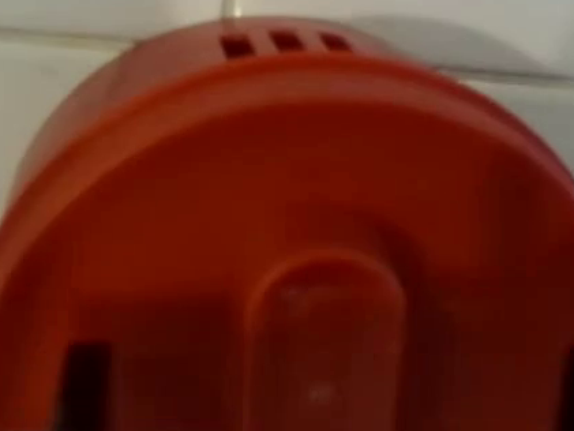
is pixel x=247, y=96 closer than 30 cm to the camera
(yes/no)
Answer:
yes
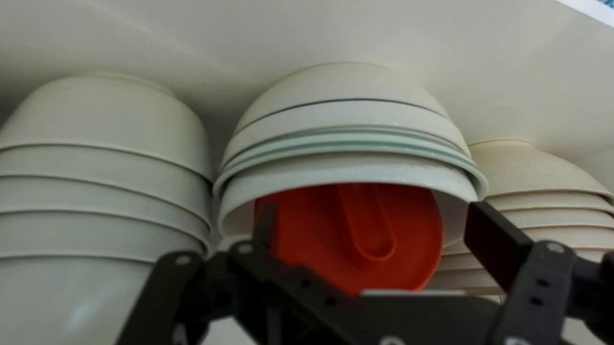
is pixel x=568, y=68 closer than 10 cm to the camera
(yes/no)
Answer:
no
